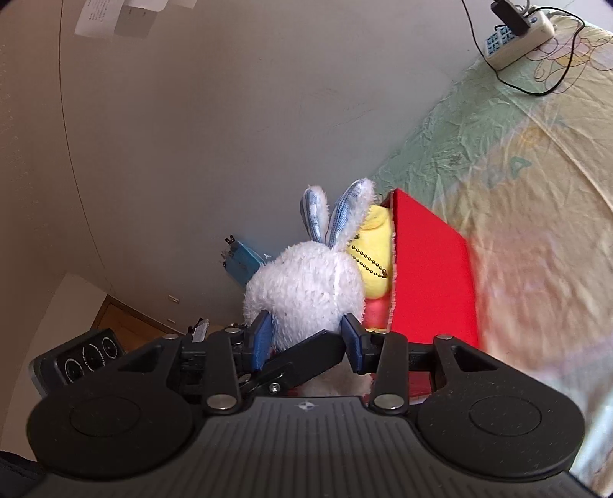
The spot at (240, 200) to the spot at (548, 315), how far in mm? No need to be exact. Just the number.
927
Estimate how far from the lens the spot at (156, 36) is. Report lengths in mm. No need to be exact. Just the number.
520
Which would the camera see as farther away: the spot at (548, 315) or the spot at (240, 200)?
spot at (240, 200)
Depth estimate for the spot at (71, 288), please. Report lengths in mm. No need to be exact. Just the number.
2188
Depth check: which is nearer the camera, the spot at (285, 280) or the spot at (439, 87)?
spot at (285, 280)
